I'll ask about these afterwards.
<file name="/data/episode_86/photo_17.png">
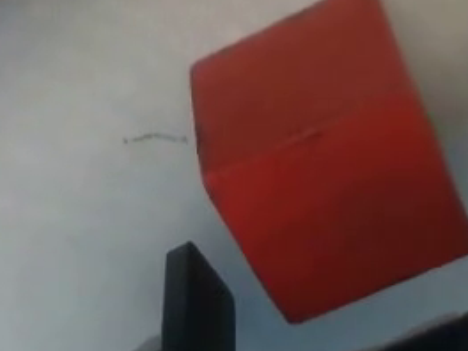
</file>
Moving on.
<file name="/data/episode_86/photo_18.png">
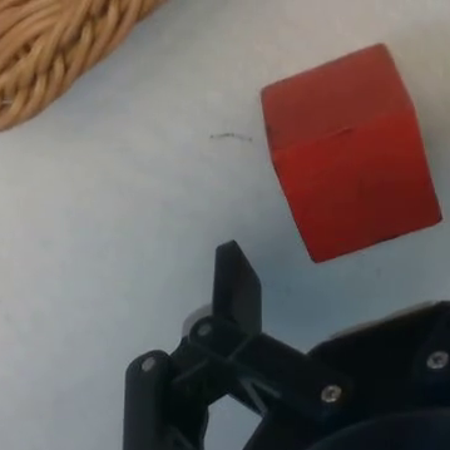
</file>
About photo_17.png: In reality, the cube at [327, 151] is 4.8 centimeters wide.
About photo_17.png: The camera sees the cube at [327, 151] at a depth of 22.4 centimeters.
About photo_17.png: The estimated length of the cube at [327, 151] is 6.7 centimeters.
